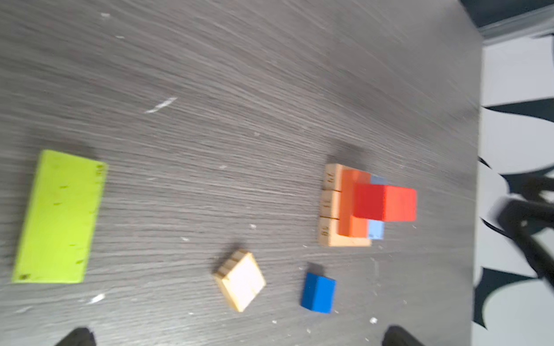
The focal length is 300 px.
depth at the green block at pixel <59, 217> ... 13.3 centimeters
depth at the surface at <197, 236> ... 20.4 centimeters
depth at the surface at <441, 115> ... 53.1 centimeters
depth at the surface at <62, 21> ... 14.6 centimeters
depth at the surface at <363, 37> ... 36.2 centimeters
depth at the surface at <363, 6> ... 36.3 centimeters
